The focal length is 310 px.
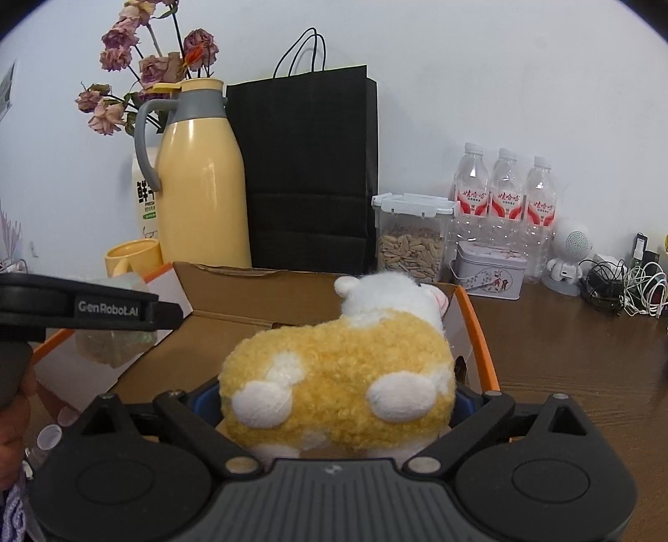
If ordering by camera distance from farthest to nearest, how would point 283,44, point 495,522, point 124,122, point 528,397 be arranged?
point 283,44 > point 124,122 > point 528,397 > point 495,522

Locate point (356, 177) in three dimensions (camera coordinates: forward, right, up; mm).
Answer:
(426, 31, 178)

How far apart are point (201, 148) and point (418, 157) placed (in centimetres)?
35.8

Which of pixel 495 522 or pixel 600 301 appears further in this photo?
pixel 600 301

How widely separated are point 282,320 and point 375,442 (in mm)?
263

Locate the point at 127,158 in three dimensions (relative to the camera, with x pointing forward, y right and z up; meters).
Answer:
(0.641, -0.565, 0.387)

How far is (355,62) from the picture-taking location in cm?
43.9

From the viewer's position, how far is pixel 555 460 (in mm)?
48

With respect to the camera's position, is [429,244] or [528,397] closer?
[528,397]

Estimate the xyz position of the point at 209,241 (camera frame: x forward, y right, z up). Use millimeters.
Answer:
(392, -169, 81)

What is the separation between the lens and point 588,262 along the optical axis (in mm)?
432

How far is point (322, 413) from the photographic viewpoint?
0.091m

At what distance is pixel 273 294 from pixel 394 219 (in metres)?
0.208

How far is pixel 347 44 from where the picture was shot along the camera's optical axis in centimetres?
42.4

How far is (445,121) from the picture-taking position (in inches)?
17.74

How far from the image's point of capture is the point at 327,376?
0.306 ft

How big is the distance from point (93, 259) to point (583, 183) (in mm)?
1382

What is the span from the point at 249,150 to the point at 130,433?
1.650ft

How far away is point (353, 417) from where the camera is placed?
90 millimetres

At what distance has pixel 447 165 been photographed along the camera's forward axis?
485 mm

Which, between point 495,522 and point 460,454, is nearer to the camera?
point 495,522

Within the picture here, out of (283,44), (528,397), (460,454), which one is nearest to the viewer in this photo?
(460,454)

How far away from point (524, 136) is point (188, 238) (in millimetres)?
571
